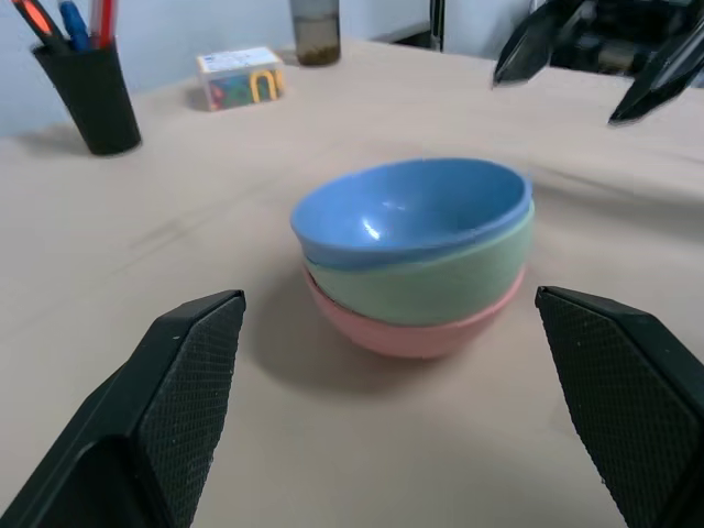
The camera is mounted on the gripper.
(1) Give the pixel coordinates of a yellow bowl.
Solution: I'd need a view that shows the yellow bowl, and this one doesn't.
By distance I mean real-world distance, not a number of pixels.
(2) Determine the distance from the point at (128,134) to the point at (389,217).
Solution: roughly 0.416 m
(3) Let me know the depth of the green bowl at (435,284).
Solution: roughly 0.204 m
